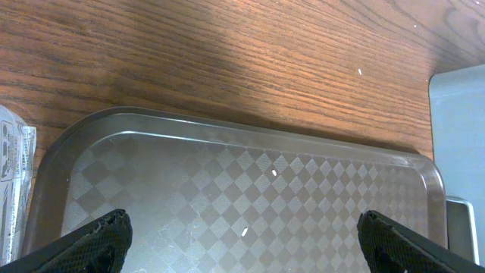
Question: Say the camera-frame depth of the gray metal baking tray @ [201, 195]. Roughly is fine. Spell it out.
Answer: Nineteen centimetres.

